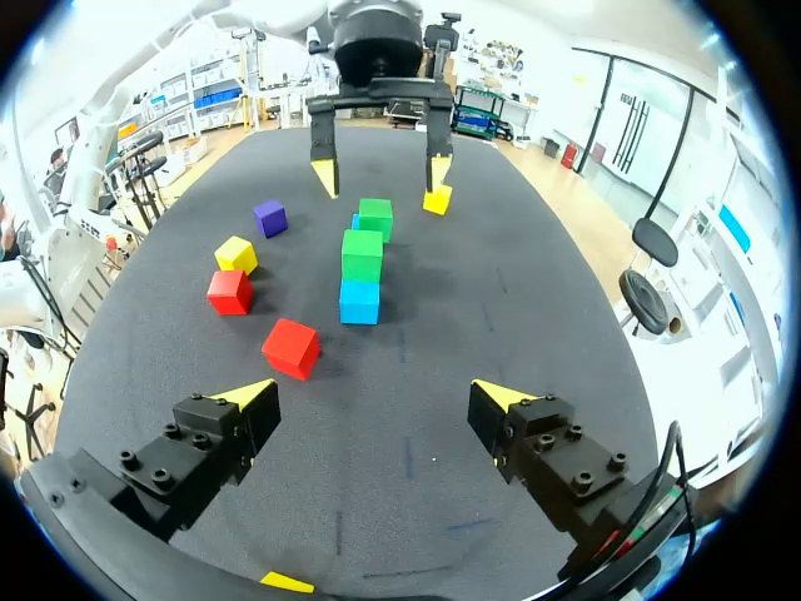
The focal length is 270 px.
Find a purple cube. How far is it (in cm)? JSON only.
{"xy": [270, 215], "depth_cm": 26.8}
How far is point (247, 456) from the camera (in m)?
0.065
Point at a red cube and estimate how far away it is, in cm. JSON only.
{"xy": [229, 293], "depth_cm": 19.1}
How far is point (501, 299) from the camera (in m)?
0.250
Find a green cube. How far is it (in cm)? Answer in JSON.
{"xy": [363, 247], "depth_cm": 19.2}
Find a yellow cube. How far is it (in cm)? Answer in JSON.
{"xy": [234, 256], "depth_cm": 21.8}
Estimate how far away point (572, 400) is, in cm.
17.9
